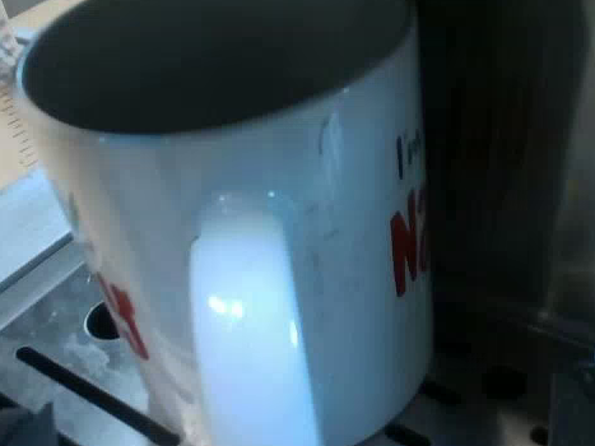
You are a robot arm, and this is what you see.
Input: How far away does the spot at (x=101, y=349) sit from the point where this was shot? Roughly is fine.
Output: Roughly 222mm
Input: In this picture, how far from the camera is the spot at (x=224, y=249)? Roughly is fine.
Output: Roughly 113mm
Input: Where along the depth axis is the spot at (x=484, y=207), counting from the camera? Roughly is fine.
Output: Roughly 201mm
Input: Pick the nearer of the spot at (x=424, y=325) and the spot at (x=8, y=221).
Output: The spot at (x=424, y=325)
